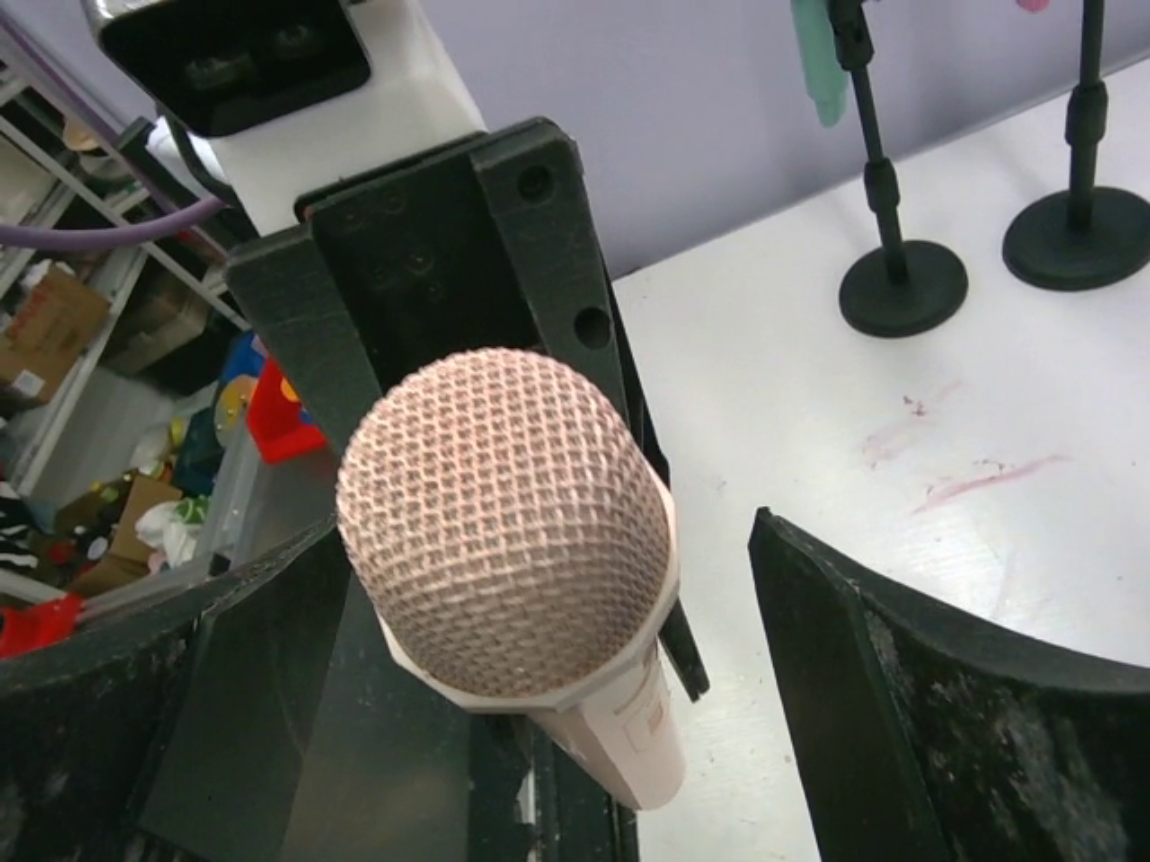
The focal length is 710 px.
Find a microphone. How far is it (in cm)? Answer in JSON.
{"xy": [505, 510], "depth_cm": 8.3}
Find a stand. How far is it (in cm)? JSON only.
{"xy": [1084, 237], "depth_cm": 58.0}
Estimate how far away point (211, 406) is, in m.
2.622
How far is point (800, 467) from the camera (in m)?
0.607
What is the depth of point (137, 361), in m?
2.802
